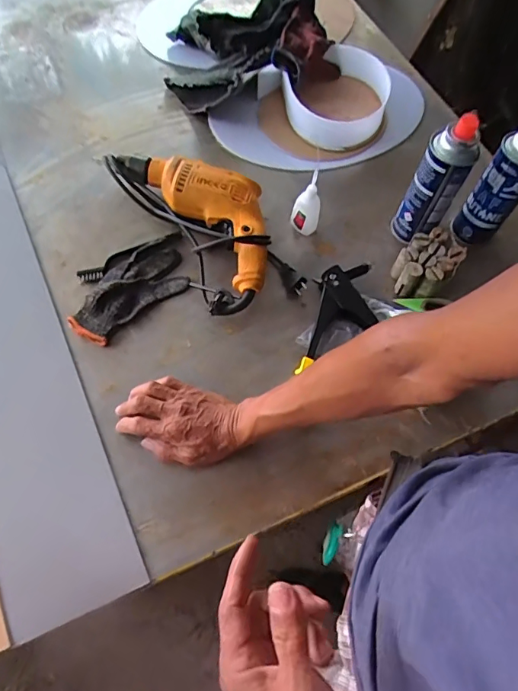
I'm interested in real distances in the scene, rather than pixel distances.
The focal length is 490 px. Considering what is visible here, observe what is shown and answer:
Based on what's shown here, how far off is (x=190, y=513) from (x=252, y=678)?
265mm

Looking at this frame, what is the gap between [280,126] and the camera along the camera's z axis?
0.847 metres

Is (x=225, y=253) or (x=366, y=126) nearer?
(x=225, y=253)

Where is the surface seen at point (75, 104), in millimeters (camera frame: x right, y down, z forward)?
(-327, -426, 878)

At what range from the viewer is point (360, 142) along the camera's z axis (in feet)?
2.810

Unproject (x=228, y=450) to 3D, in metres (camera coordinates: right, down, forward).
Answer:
(-0.037, 0.126, 0.581)

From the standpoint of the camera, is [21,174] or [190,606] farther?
[190,606]

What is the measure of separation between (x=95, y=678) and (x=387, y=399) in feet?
3.531

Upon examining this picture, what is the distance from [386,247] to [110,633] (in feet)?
3.416

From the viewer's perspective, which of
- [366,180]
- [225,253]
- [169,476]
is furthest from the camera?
[366,180]

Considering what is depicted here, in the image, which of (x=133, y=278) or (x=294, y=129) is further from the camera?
(x=294, y=129)

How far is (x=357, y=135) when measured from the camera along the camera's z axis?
830 millimetres

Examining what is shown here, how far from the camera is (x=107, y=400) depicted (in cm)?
62.1

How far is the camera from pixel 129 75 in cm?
89.7

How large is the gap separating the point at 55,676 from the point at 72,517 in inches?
31.26

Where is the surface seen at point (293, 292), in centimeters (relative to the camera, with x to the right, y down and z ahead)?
(4.9, -7.4, 71.1)

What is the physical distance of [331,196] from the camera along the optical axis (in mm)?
797

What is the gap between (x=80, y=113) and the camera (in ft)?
2.784

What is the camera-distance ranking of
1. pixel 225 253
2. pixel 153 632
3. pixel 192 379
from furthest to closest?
pixel 153 632 → pixel 225 253 → pixel 192 379

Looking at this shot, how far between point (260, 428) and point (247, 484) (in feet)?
0.297

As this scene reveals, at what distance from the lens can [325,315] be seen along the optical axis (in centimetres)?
68.4

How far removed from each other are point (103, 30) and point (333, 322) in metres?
0.738

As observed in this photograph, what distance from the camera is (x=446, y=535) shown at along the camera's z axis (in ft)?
1.036
